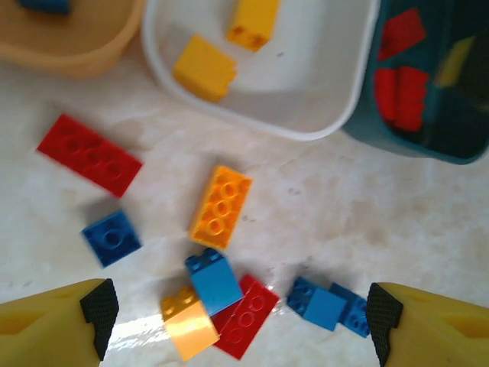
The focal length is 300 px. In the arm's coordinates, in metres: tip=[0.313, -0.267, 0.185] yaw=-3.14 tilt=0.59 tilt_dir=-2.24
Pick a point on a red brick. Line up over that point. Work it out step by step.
Red brick: at (91, 155)
Going straight down, the gripper lands at: (164, 225)
Offset right in the image ≈ -0.055 m
Offset up in the image ≈ 0.055 m
Image right, in the arm's axes = (cos(yaw), sin(yaw)) = (cos(-3.14), sin(-3.14)) = (-1.000, -0.002)
Image up, in the arm's axes = (-sin(yaw), cos(yaw)) = (0.002, -1.000)
Move = offset right · image right + offset up · image up = -0.055 · (-1.000, -0.002) + 0.055 · (0.002, -1.000) = (0.055, -0.055) m
New position = tip + move = (0.313, -0.267) + (0.055, -0.055) = (0.368, -0.322) m
Length of the move = √(0.055² + (-0.055)²) = 0.078 m
Lined up before the move (within 0.02 m)? 0.078 ≥ 0.02, so no
